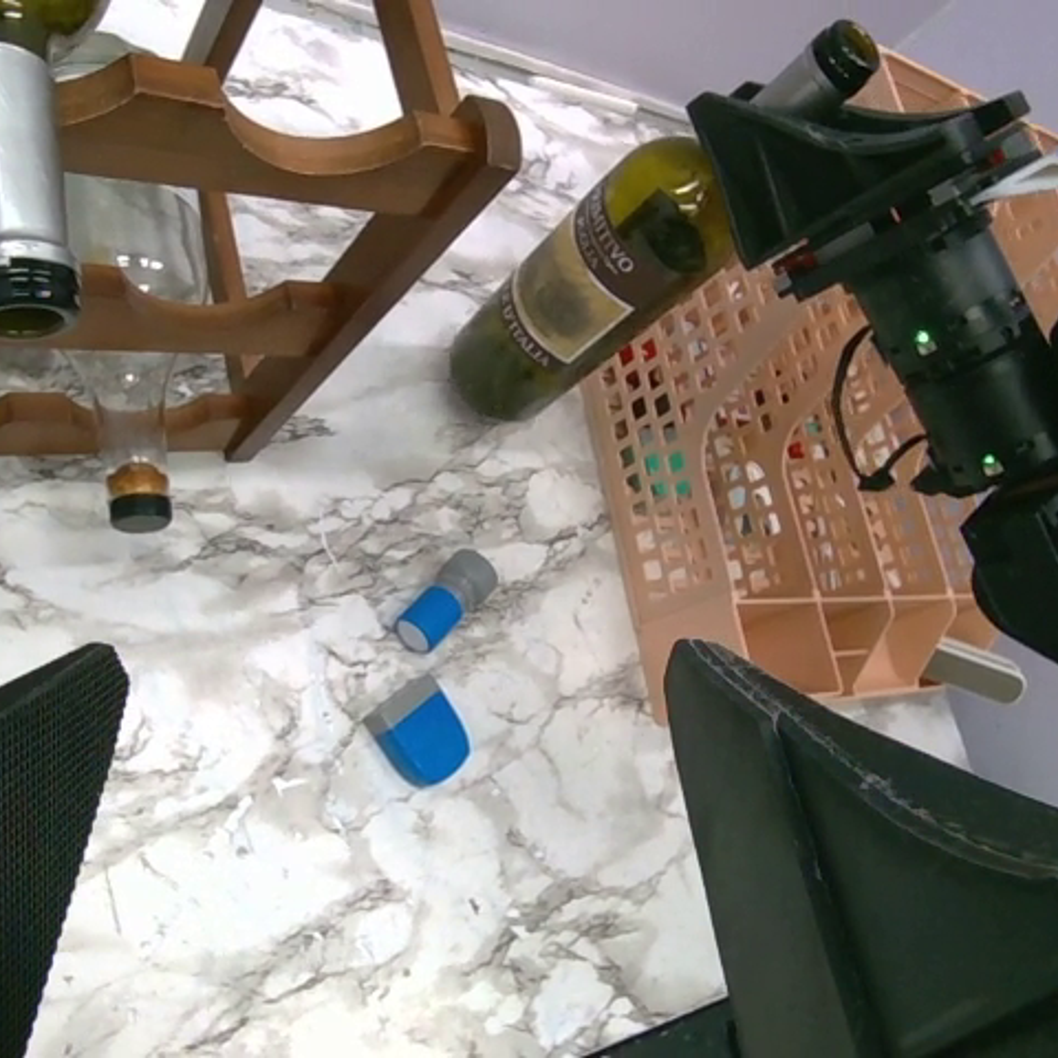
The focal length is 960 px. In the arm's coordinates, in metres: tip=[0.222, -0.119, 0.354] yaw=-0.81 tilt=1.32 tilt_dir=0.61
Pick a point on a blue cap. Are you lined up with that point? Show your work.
Blue cap: pixel (413, 726)
Spot straight below the gripper: (26, 847)
Gap right in the image ~ 0.184 m
Gap up in the image ~ 0.070 m
Image right, in the arm's axes = (cos(yaw), sin(yaw)) = (cos(-0.81), sin(-0.81)) = (0.689, -0.724)
Image up, in the arm's axes = (-sin(yaw), cos(yaw)) = (0.724, 0.689)
Move = gap right * image right + gap up * image up = 0.184 * (0.689, -0.724) + 0.070 * (0.724, 0.689) = (0.177, -0.085) m
Target = tip + move = (0.222, -0.119) + (0.177, -0.085) = (0.399, -0.204) m
Distance to move = sqrt(0.177**2 + (-0.085)**2) = 0.196 m
Lined up (within 0.02 m)? 0.196 >= 0.02, so no
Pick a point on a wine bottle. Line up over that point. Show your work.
Wine bottle: pixel (640, 241)
Spot straight below the gripper: (26, 847)
Gap right in the image ~ 0.218 m
Gap up in the image ~ 0.287 m
Image right, in the arm's axes = (cos(yaw), sin(yaw)) = (cos(-0.81), sin(-0.81)) = (0.689, -0.724)
Image up, in the arm's axes = (-sin(yaw), cos(yaw)) = (0.724, 0.689)
Move = gap right * image right + gap up * image up = 0.218 * (0.689, -0.724) + 0.287 * (0.724, 0.689) = (0.358, 0.040) m
Target = tip + move = (0.222, -0.119) + (0.358, 0.040) = (0.580, -0.079) m
Distance to move = sqrt(0.358**2 + 0.040**2) = 0.360 m
Lined up before moving (within 0.02 m)? 0.360 >= 0.02, so no
